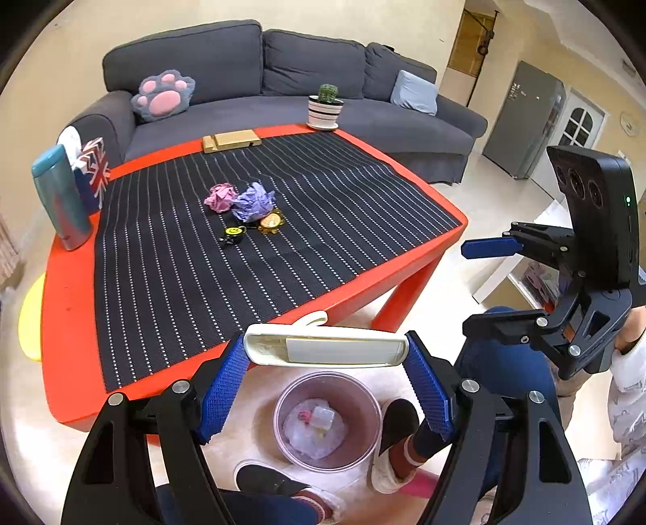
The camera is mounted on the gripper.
Question: The white plastic container at pixel (326, 349) or the grey sofa at pixel (283, 81), which one's closer?
1: the grey sofa
2: the white plastic container
Answer: 2

Question: Tell me the distance from the viewpoint to the orange toy at pixel (271, 222).
1: 18.0 centimetres
2: 31.1 centimetres
Answer: 2

Question: Is the camera closer to the round trash bin at pixel (328, 420) than to the pink paper ball at pixel (220, 197)?
1: No
2: Yes
Answer: 1

Question: What's the distance from my viewpoint to the potted cactus at pixel (325, 107)?
1: 54.0 centimetres
2: 80.4 centimetres
Answer: 1

Question: How much further away from here is the wooden stand at pixel (231, 141) than the spot at pixel (166, 217)?
1: 16.0 centimetres
2: 7.4 centimetres
3: 3.5 centimetres
Answer: 1

